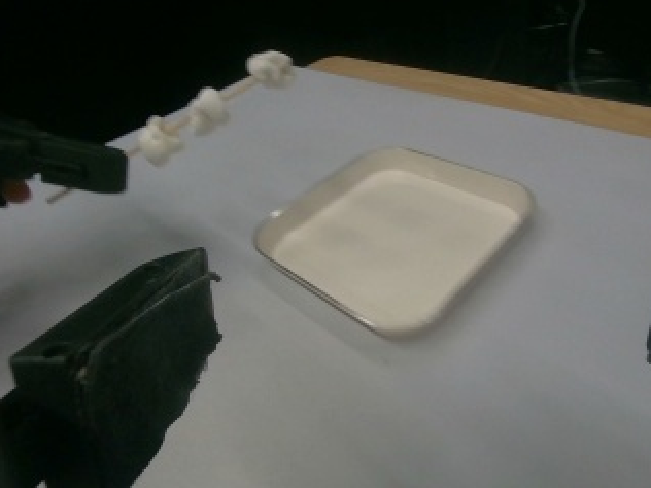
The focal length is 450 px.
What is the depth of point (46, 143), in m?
0.23
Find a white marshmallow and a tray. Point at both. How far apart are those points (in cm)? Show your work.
White marshmallow: at (268, 66), depth ~ 23.1 cm
Tray: at (392, 233), depth ~ 31.2 cm
Difference across the image ~ 10.7 cm
Depth difference = 31.2 - 23.1 = 8.1 cm
Distance = sqrt(difference across the image**2 + depth difference**2) = sqrt(10.7**2 + 8.1**2) = 13.4 cm
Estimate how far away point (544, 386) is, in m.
0.21
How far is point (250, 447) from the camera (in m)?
0.21
